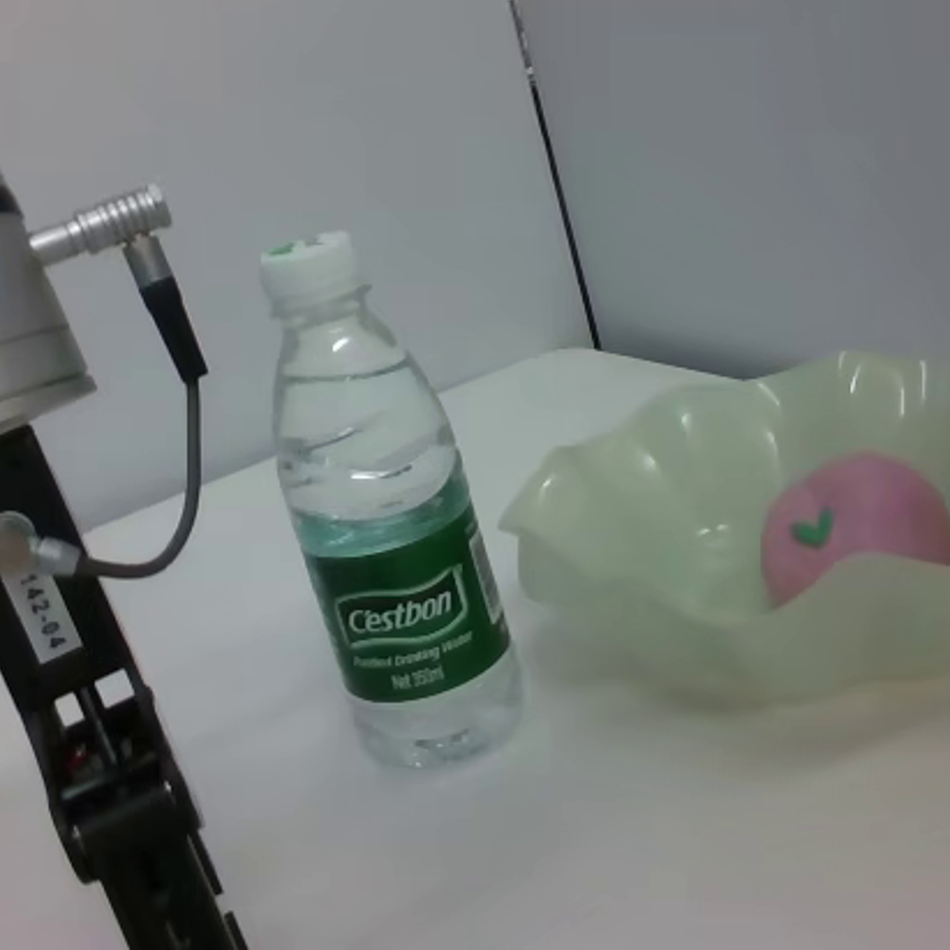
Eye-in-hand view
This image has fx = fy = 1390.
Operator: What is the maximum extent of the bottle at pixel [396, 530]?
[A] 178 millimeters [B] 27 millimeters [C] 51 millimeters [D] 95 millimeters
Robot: A
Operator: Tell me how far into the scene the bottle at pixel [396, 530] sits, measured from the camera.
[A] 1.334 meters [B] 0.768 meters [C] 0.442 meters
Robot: C
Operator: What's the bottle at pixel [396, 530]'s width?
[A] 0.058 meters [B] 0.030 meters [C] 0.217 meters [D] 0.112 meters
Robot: A
